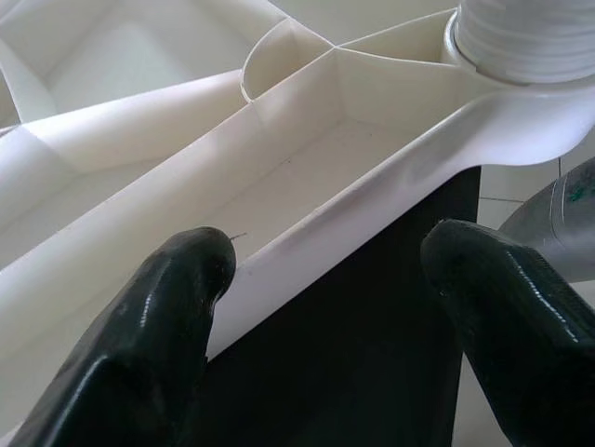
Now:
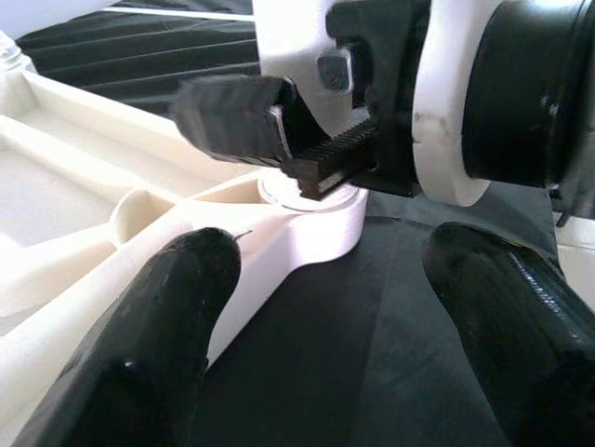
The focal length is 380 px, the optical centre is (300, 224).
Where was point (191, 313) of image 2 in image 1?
on the gripper
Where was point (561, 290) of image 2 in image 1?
on the gripper
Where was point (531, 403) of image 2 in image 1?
on the gripper
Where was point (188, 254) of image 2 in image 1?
on the gripper
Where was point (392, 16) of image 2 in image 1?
out of view
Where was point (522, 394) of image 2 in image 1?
on the gripper
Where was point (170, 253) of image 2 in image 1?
on the gripper
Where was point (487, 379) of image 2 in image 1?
on the gripper
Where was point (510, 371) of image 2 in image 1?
on the gripper
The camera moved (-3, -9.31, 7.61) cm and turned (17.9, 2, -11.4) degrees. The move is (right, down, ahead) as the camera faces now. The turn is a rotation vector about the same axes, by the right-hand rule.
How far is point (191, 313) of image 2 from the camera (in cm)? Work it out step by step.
Same point in image 1: it moves with the camera, so can't triangulate
Depth ≈ 7.0 cm
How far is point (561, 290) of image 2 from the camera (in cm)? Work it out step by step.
Same point in image 1: it moves with the camera, so can't triangulate
Depth ≈ 6.4 cm
